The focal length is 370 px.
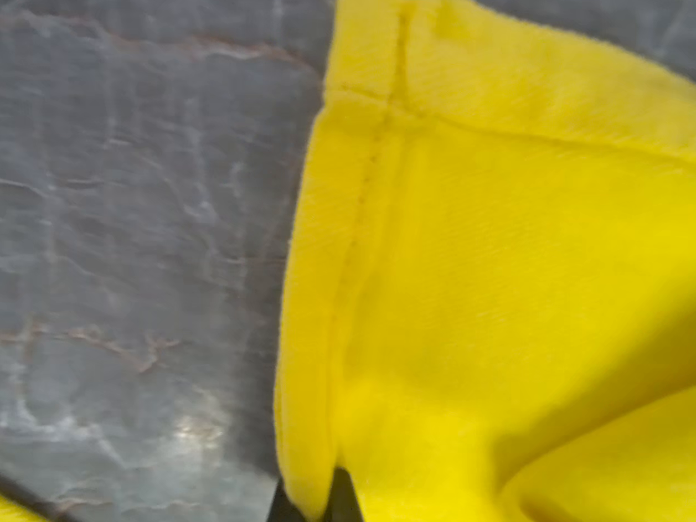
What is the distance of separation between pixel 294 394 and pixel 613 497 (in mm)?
79

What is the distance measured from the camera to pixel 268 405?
0.091 meters

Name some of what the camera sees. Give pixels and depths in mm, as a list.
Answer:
- trousers (515, 245): 87 mm

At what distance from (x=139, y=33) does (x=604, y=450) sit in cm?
13.6

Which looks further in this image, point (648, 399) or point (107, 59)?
point (648, 399)

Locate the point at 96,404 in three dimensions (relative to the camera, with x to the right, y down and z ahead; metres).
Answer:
(-0.065, 0.035, 0.088)

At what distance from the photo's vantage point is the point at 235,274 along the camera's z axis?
0.279ft

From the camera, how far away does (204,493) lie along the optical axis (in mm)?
94

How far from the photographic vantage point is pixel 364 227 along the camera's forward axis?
0.273 feet

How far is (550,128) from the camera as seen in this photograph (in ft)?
0.272

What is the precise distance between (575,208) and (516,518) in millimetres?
74

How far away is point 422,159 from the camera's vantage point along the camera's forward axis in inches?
3.27

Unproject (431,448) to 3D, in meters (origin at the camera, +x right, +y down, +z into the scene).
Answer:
(0.020, 0.044, 0.094)

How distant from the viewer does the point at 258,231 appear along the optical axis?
0.275ft

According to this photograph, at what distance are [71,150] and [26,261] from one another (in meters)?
0.028

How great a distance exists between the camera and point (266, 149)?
0.266 ft
